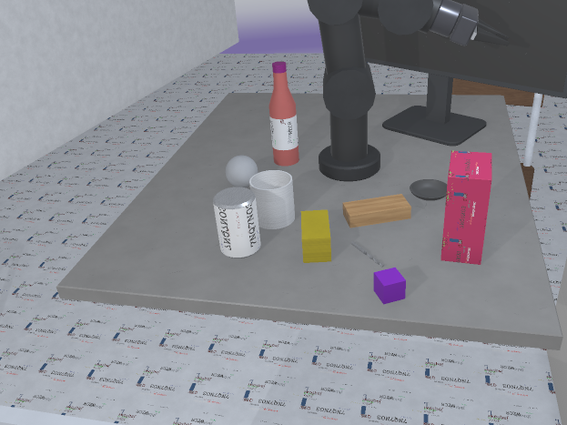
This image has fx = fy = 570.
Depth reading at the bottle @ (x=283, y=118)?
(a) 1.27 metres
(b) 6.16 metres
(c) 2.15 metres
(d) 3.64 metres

(a)

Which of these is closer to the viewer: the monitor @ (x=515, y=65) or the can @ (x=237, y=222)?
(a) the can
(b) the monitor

(a)

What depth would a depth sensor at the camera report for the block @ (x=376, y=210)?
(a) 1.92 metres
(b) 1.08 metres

(b)

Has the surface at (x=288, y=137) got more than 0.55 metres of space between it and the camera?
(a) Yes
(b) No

(a)

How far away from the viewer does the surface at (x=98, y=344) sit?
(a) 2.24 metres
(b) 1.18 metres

(a)

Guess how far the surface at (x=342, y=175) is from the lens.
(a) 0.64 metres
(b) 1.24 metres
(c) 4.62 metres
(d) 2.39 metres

(b)

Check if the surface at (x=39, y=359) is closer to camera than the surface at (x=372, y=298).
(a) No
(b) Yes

(a)

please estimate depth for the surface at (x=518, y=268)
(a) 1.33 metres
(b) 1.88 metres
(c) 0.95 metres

(c)

